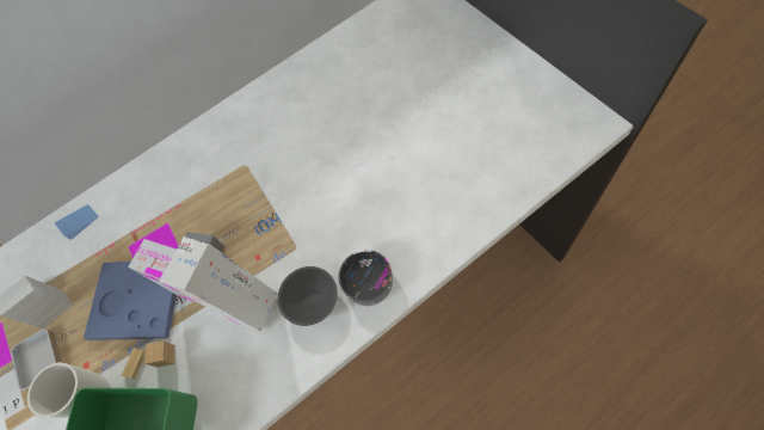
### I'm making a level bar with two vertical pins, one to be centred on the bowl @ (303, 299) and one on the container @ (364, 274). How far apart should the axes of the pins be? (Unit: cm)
10.1 cm

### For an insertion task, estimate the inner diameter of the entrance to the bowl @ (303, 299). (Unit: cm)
9.2 cm

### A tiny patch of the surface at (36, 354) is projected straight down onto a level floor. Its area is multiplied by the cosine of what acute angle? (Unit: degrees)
0 degrees

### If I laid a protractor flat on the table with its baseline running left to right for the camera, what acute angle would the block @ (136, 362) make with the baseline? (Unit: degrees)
77 degrees

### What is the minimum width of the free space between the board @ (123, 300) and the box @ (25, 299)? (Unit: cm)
4.8 cm

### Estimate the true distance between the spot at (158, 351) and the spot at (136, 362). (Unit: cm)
5.8 cm

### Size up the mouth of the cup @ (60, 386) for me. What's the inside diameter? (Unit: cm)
7.1 cm

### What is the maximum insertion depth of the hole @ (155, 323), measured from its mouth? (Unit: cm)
0.4 cm

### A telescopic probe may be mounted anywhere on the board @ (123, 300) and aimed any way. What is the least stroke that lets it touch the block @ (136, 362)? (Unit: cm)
1.7 cm

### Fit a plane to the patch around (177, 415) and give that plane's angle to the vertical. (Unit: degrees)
0 degrees

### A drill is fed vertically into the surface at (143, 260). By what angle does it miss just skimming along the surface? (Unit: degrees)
90 degrees

